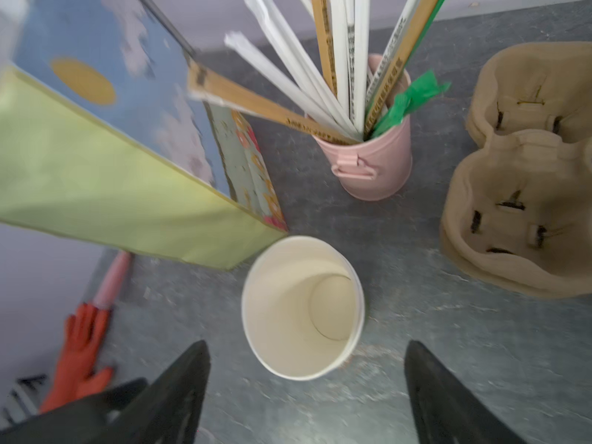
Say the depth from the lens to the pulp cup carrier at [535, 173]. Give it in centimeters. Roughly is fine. 19 cm
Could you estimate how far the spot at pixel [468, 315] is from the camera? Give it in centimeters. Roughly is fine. 23 cm
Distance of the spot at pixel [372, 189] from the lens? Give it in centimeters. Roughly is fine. 27 cm
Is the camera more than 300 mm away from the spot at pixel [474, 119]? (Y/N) N
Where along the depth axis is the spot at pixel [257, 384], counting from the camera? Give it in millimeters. 304 mm
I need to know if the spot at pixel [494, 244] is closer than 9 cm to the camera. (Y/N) N
